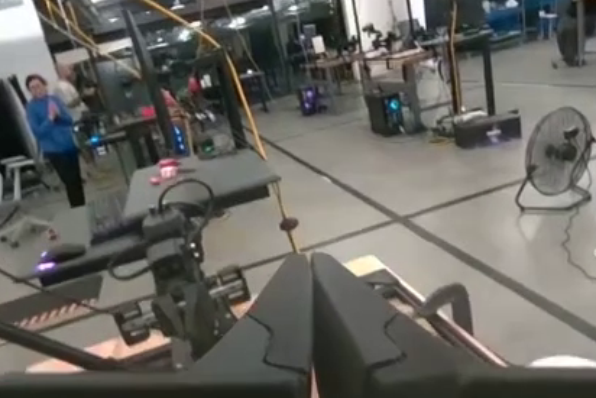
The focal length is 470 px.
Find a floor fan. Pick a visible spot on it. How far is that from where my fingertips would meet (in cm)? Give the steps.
Where the fingertips would meet: pixel (310, 274), depth ≈ 10.9 cm
Floor fan: pixel (563, 139), depth ≈ 288.1 cm
Forward = object depth - fingertip depth = 288.1 - 10.9 = 277.2 cm
Right of the fingertips ≈ 183.7 cm
Down from the fingertips ≈ -35.7 cm
Distance = √(forward² + right² + down²) = √(277.2² + 183.7² + (-35.7)²) = 334.5 cm
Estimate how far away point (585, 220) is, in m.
2.70
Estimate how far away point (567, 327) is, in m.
1.94
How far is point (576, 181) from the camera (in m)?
2.94
